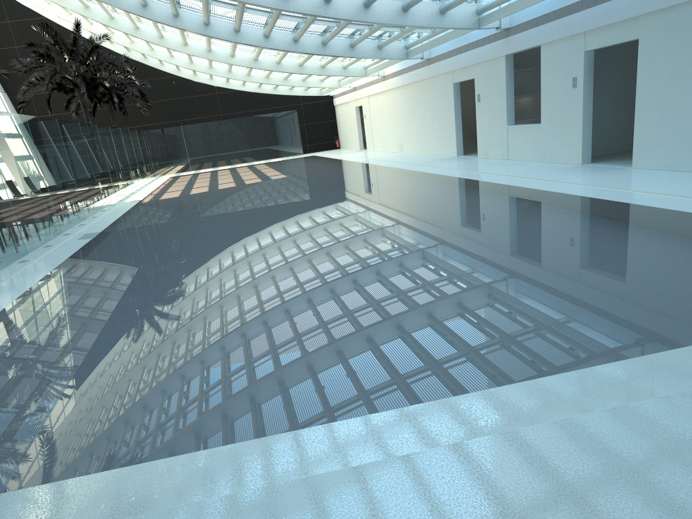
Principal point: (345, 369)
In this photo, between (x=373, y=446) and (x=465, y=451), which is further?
(x=373, y=446)

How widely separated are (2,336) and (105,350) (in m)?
1.76

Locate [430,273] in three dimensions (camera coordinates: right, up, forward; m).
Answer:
(0.90, 1.03, 6.34)

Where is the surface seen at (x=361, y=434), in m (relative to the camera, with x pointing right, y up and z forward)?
(0.09, -0.36, 3.27)

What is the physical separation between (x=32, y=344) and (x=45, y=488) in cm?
316

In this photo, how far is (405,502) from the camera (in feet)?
8.49

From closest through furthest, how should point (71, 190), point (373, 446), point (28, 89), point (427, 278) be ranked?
1. point (373, 446)
2. point (427, 278)
3. point (71, 190)
4. point (28, 89)

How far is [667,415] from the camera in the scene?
9.71 feet

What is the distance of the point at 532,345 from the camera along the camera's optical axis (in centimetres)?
413

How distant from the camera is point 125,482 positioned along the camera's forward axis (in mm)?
3129

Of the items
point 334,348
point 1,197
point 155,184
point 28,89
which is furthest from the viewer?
point 155,184

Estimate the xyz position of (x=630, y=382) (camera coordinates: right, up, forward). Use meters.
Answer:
(1.64, -0.08, 3.40)

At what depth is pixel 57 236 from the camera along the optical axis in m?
13.7

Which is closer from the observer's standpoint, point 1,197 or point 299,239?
point 299,239

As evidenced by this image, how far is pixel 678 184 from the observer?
30.1 ft

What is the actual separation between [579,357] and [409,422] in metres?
1.34

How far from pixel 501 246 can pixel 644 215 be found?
2138 mm

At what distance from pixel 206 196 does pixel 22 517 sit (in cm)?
1757

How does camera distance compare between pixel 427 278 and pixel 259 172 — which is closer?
pixel 427 278

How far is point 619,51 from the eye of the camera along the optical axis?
1347 cm

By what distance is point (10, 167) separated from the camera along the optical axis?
38.1 ft

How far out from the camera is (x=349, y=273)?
6.82 meters

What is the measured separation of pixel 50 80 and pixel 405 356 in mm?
25076
